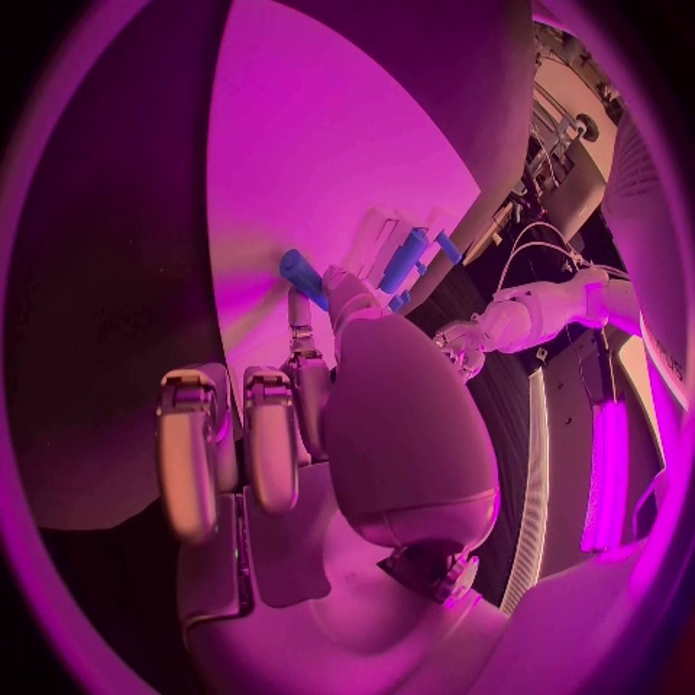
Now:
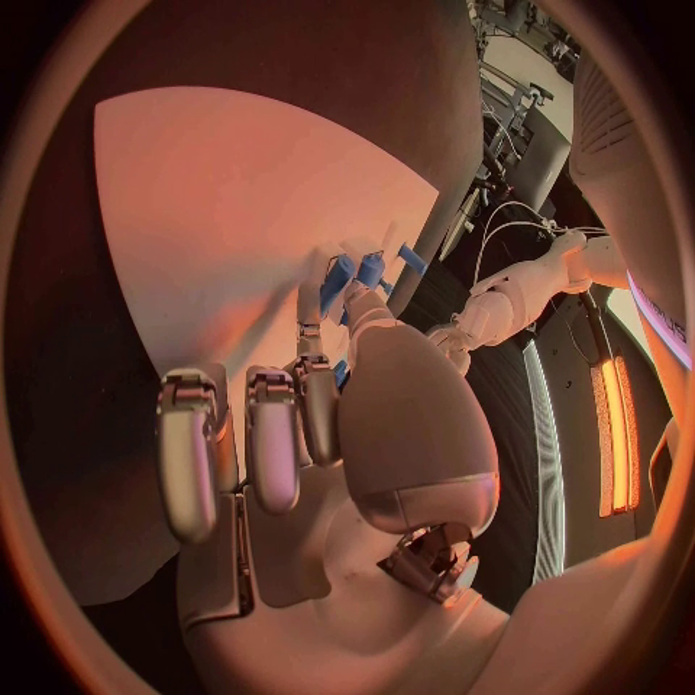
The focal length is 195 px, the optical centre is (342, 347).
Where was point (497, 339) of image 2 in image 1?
[512, 347]
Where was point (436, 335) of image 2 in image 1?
[454, 330]
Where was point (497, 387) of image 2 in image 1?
[499, 404]
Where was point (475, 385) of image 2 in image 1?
[479, 395]
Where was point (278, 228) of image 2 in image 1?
[354, 173]
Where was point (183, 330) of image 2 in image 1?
[250, 237]
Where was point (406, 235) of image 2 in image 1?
[445, 223]
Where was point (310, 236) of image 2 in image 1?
[375, 192]
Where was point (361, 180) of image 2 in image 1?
[424, 157]
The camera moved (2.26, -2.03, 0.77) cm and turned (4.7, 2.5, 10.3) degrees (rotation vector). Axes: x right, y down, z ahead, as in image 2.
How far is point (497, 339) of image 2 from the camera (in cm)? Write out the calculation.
In image 1: (512, 347)
Lens distortion: too large to triangulate
Depth by eye ≈ 31.8 cm
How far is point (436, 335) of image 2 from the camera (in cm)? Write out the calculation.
In image 1: (454, 330)
Lens distortion: too large to triangulate
Depth by eye ≈ 37.7 cm
